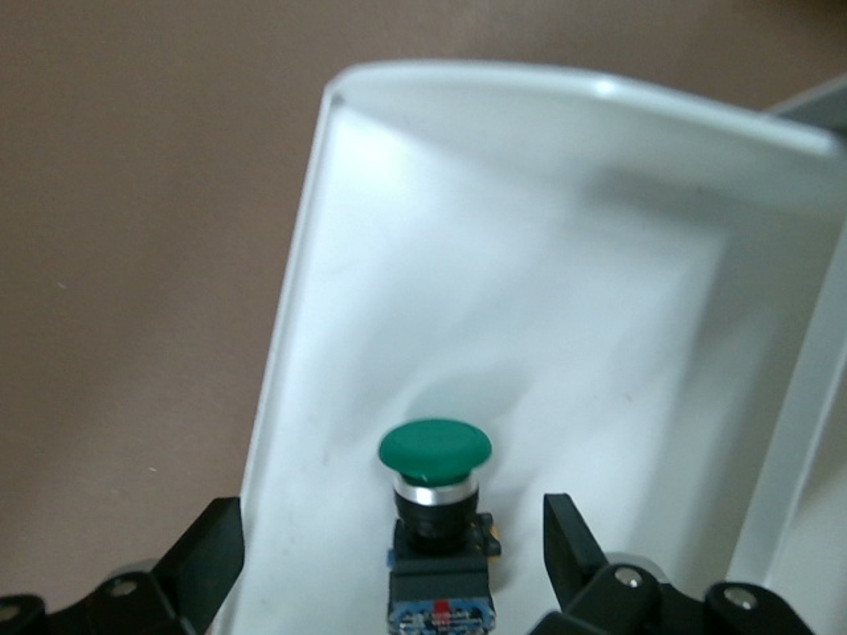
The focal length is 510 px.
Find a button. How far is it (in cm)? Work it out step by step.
Position in the image: (437, 457)
Opposite edges: (377, 453), (491, 453)
Span in the image = 491 - 377 = 114 px
Physical span ≈ 4.0 cm
Distance = focal length × physical span / span in the image = 510 × 4.0 / 114 = 17.9 cm
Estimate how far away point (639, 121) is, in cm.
17.4
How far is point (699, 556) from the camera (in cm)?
21.3
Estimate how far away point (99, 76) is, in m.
0.257
